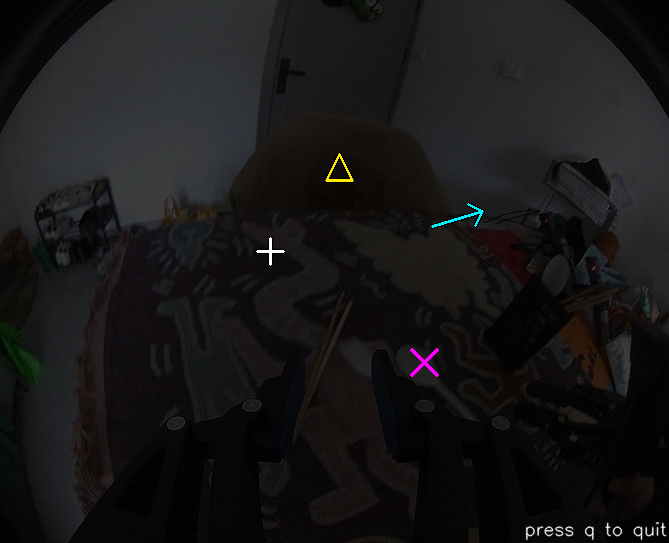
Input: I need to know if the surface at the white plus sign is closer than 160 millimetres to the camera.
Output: no
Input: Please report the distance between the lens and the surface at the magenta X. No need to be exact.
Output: approx. 262 millimetres
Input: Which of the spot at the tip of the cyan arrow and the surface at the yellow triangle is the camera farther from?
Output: the spot at the tip of the cyan arrow
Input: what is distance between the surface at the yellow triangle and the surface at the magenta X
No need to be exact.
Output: approx. 538 millimetres
